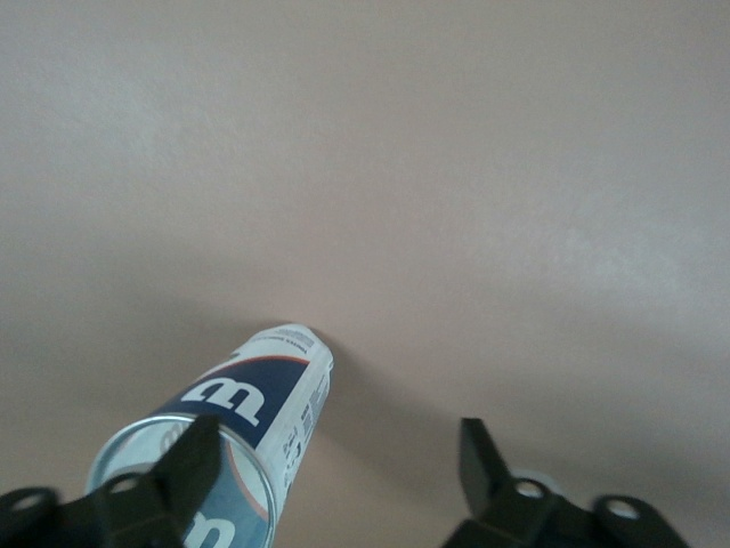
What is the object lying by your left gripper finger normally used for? It's a can, normally used to hold a product such as a drink or food.
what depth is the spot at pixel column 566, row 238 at 0.365 metres
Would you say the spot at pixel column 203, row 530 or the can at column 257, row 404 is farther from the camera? the can at column 257, row 404
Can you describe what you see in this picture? A white and dark blue can with white lettering lies on its side on a plain beige-grey surface, with the black fingers of my gripper in front at the bottom of the view.
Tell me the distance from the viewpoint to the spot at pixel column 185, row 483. 0.125 metres
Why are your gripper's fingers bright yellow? They aren't yellow; my gripper's fingers are black.
